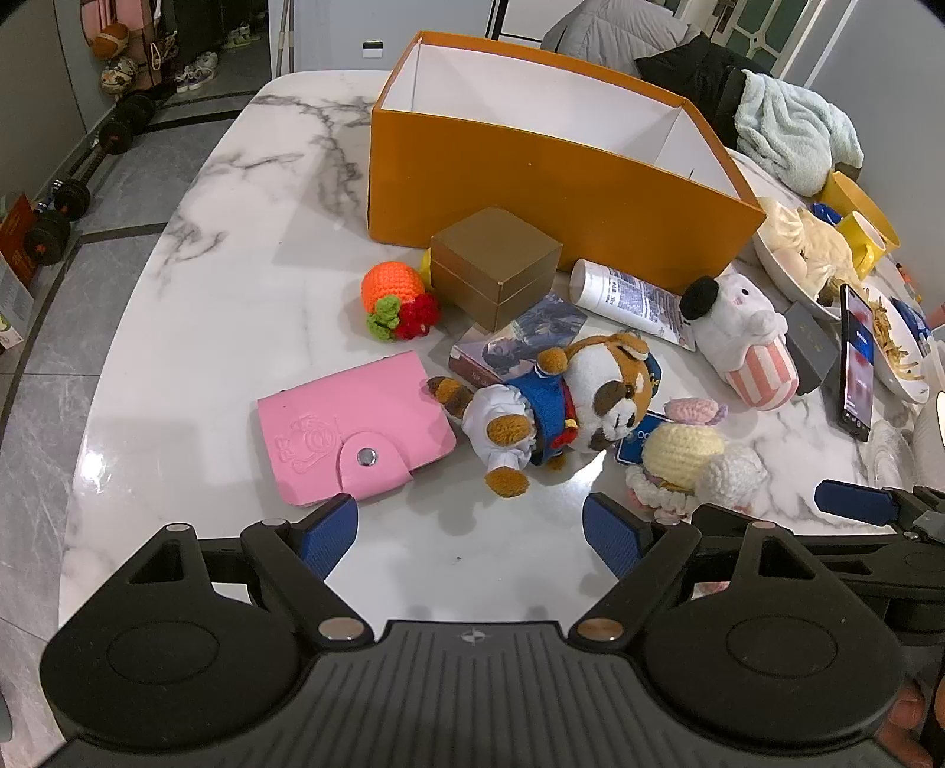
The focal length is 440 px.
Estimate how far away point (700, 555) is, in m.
0.09
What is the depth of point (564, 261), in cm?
33.6
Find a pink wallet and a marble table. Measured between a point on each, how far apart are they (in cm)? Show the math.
Pink wallet: at (355, 426), depth ≈ 23.6 cm
Marble table: at (195, 308), depth ≈ 28.1 cm
Difference across the image ≈ 16.6 cm
Depth difference = 28.1 − 23.6 = 4.5 cm
Total distance = √(difference across the image² + depth difference²) = √(16.6² + 4.5²) = 17.2 cm
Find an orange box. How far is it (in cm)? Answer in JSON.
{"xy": [550, 195], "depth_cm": 27.2}
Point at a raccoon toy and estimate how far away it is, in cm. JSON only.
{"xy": [567, 408], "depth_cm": 22.8}
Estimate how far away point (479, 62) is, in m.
0.34
